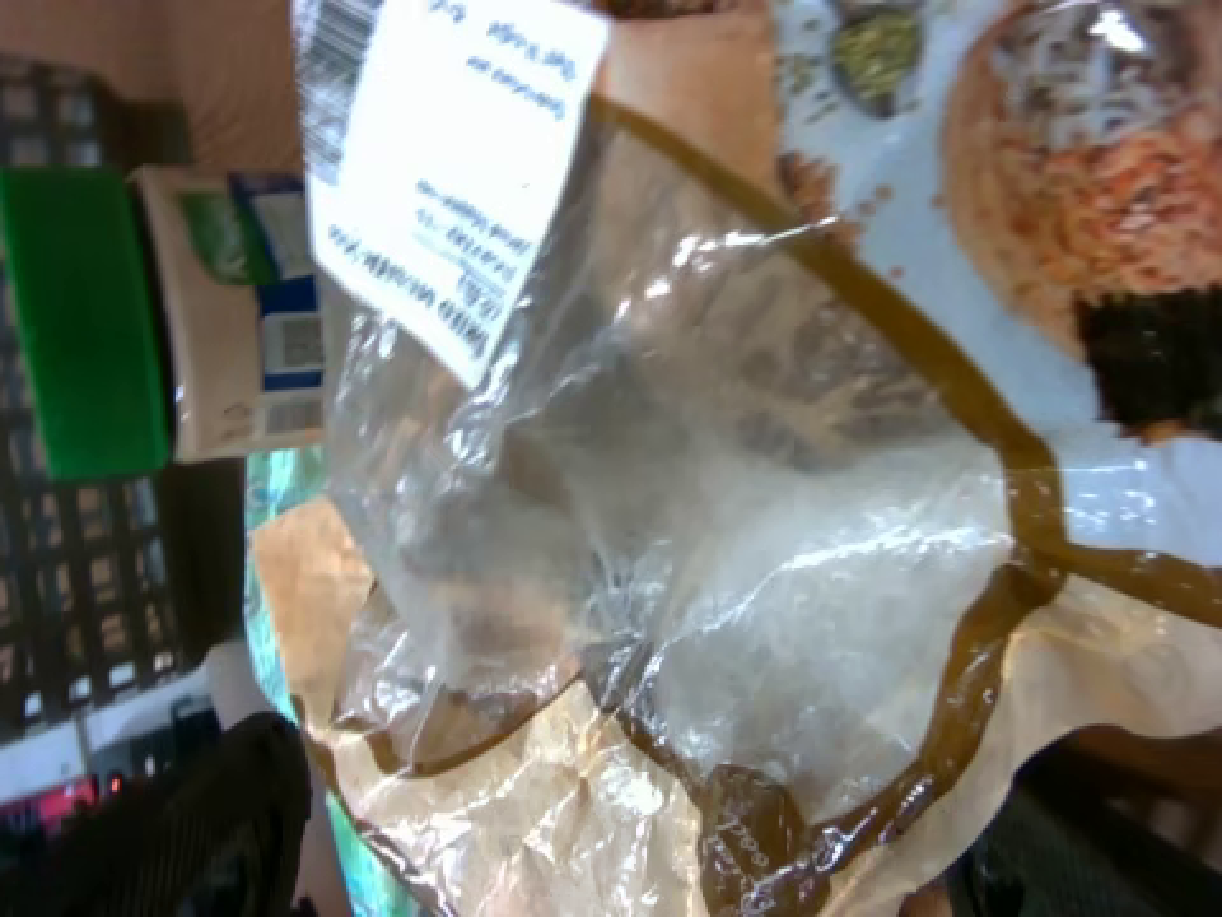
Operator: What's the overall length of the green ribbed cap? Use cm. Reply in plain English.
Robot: Approximately 6.3 cm.
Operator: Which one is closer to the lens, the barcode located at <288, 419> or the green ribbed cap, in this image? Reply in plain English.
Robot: The green ribbed cap, it seems.
